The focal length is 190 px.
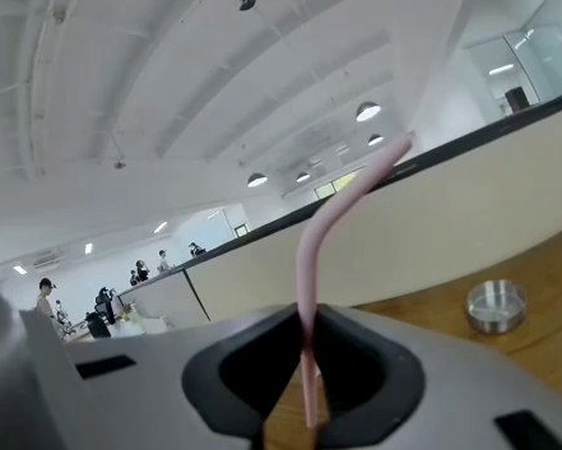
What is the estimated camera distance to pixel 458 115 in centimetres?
219.2

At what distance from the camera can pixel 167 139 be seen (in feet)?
12.23

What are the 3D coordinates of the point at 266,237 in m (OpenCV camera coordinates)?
(-0.039, 0.036, 0.539)

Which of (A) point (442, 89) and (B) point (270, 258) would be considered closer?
(B) point (270, 258)

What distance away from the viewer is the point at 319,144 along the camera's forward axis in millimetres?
5667

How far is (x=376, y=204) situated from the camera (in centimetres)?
37.4

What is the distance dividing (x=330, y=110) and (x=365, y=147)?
1678 millimetres

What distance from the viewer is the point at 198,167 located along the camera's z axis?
4770mm

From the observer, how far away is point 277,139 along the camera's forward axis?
5.03 metres

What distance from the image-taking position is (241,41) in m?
2.25

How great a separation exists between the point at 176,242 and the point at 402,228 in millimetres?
6448

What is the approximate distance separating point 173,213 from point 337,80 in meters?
4.75

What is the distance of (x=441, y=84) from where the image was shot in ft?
7.14

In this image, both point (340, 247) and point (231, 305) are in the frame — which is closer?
point (340, 247)

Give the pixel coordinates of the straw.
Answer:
(309, 249)

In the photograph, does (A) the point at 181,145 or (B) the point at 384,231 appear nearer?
(B) the point at 384,231

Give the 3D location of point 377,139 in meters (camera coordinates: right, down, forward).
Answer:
(2.839, -2.540, 4.917)

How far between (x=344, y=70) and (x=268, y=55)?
172.7cm
